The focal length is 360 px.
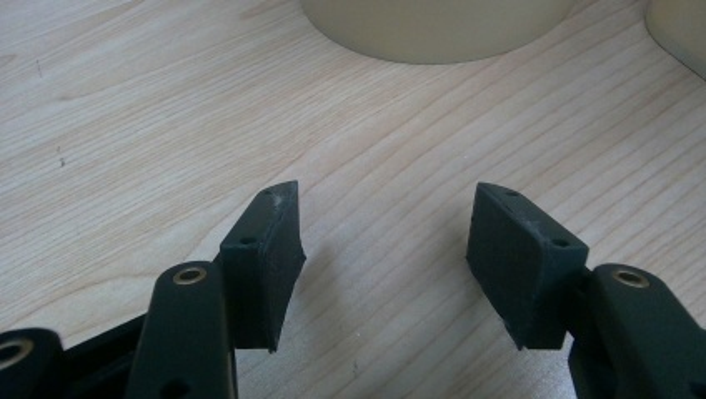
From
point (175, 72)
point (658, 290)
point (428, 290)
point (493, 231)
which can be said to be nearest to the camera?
point (658, 290)

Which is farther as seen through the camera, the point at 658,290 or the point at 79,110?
the point at 79,110

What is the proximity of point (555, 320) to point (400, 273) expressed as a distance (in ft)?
0.149

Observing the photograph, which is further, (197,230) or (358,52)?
(358,52)

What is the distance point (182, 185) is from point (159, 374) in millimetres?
100

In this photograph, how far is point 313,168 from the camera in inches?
5.14

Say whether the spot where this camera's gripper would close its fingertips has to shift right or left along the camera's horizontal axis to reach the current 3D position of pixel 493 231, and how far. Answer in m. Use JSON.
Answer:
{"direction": "right", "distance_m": 0.023}

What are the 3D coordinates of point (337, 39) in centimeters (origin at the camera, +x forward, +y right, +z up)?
(15.8, -0.7, 7.1)

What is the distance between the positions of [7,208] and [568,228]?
20.2 centimetres

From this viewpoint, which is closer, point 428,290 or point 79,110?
point 428,290

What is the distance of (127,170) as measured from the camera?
0.461ft

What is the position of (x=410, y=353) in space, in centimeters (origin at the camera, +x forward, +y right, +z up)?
(9.9, 1.6, -4.2)

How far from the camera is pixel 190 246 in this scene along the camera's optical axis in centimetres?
12.2

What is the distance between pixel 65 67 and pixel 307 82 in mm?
125

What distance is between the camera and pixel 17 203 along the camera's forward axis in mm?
140

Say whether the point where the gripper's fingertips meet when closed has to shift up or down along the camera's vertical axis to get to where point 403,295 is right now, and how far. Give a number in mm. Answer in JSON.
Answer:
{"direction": "down", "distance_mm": 21}

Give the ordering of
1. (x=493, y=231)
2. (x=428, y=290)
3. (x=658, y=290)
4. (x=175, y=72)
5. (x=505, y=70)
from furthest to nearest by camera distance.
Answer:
(x=175, y=72) > (x=505, y=70) > (x=428, y=290) > (x=493, y=231) > (x=658, y=290)

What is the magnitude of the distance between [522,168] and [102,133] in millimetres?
166

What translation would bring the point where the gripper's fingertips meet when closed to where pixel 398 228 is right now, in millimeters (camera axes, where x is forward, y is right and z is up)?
(3, 5, -2)

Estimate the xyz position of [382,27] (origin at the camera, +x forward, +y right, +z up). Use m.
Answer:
(0.140, 0.011, 0.067)

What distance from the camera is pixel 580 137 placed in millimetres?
125

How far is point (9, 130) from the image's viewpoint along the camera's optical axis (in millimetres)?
159

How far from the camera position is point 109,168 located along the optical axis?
0.142 m

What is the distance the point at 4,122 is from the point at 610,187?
0.246 metres

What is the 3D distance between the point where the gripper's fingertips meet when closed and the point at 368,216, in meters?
0.007

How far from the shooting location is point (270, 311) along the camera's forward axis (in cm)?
7.3

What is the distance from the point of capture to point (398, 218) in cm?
11.8
